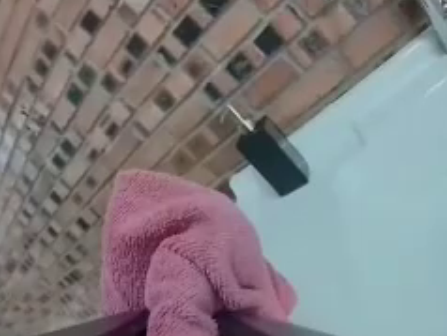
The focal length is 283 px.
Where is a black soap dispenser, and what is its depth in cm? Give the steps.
Location: (273, 154)
Opposite edges: (248, 162), (282, 132)
Size in the image = √((282 - 248)² + (162 - 132)²) = 45 px
True size ≈ 8.1 cm
Depth = focal length · true size / size in the image = 283 · 8.1 / 45 = 50.9 cm
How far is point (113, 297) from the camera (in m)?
0.11
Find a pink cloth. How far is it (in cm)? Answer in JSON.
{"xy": [184, 288], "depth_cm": 9.8}
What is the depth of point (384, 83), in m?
0.45
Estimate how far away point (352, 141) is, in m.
0.46
